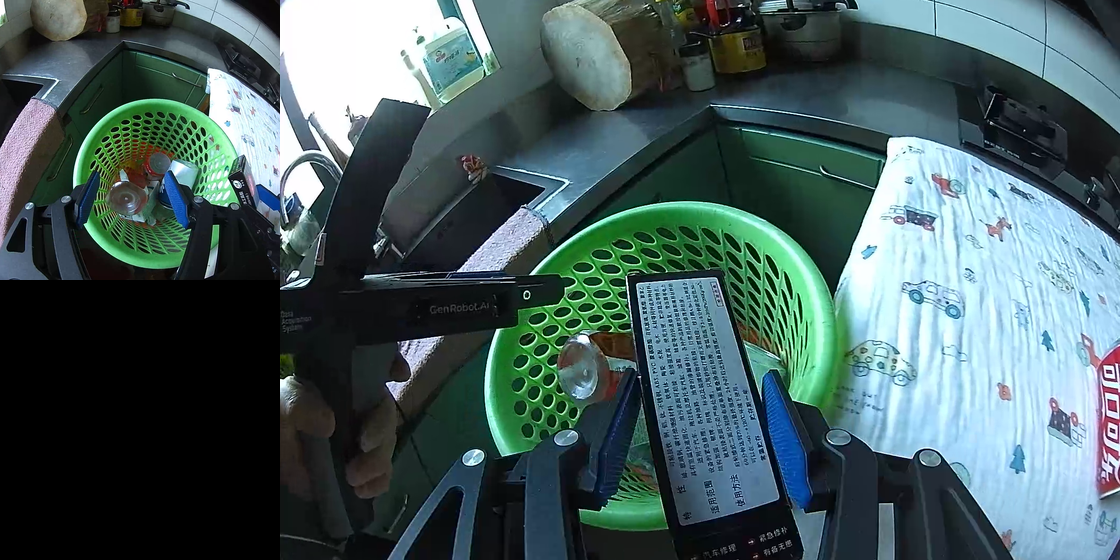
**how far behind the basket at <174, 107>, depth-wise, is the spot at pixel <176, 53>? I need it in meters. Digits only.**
0.159

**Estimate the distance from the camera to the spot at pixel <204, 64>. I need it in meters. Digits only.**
0.384

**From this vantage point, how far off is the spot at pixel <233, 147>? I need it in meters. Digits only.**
0.202

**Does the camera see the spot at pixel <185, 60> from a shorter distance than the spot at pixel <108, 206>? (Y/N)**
N.

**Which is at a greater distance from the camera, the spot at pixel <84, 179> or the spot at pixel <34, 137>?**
spot at pixel <34, 137>

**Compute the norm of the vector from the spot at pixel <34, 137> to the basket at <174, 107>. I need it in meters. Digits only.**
0.264

